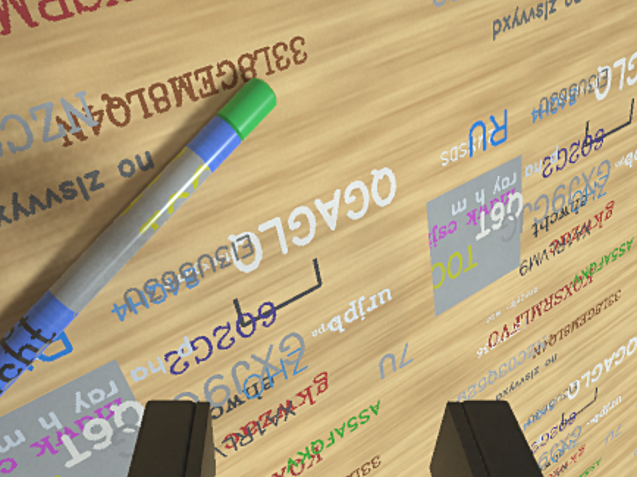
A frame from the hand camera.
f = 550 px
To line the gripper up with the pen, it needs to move 6.0 centimeters left.
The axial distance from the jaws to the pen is 4.2 centimeters.
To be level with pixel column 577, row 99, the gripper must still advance 15.6 centimeters.
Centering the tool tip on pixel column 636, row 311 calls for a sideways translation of 20.0 centimeters right.
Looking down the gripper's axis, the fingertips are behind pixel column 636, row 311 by 18.4 centimeters.
